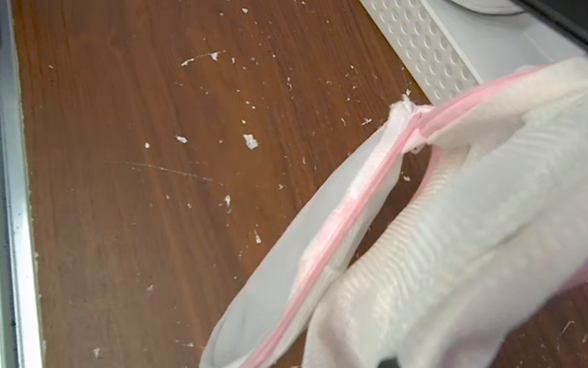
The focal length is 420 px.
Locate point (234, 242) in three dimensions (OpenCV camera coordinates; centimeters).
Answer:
(-3.9, 3.9, 33.0)

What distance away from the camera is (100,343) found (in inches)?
12.17

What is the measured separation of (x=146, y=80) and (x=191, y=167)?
0.085 metres

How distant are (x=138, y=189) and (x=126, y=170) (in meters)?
0.017

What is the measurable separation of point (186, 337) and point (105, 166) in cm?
13.4

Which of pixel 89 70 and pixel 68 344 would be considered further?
pixel 89 70

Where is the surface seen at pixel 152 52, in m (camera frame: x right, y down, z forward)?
(-0.116, -0.107, 0.391)

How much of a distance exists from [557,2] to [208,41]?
13.32 inches

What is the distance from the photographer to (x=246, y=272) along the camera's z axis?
0.322 metres

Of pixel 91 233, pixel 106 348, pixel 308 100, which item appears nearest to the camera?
pixel 106 348

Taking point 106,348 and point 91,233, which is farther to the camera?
point 91,233

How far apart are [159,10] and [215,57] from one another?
69 millimetres

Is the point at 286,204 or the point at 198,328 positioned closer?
the point at 198,328

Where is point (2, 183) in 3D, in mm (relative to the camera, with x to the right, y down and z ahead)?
(-196, -3, 351)

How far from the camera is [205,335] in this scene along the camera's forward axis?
0.308m

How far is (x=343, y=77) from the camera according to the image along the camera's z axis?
387mm

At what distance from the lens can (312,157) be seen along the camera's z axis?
356 millimetres

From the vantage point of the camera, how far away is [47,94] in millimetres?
375

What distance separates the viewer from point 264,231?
0.333m

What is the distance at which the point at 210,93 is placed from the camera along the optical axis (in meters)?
0.377

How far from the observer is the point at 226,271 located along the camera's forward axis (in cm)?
32.3

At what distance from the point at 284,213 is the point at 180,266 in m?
0.079

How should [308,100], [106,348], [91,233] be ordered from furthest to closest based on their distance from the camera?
1. [308,100]
2. [91,233]
3. [106,348]
